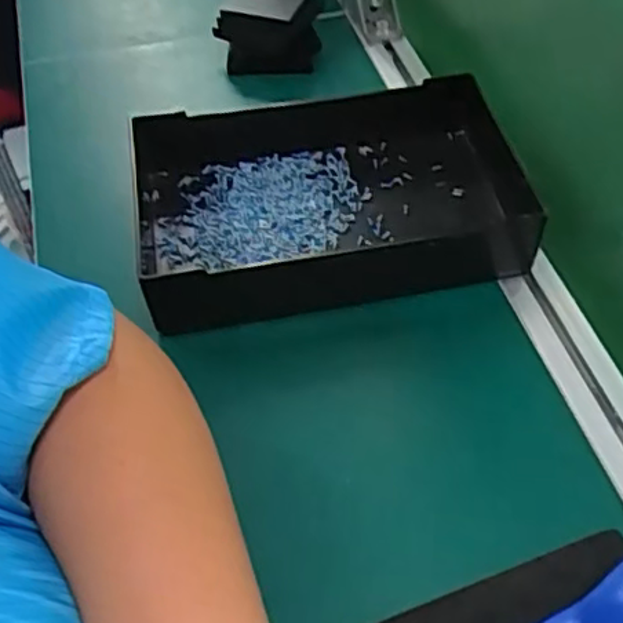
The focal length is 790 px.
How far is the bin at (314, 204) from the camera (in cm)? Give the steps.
Edge pixels: (136, 258), (542, 207)
Actual span ≈ 28.2 cm
Span in the image = √((542 − 136)² + (258 − 207)²) = 409 px
Distance from the camera = focal length × actual span ÷ span in the image = 790 × 28.2 ÷ 409 = 54.5 cm
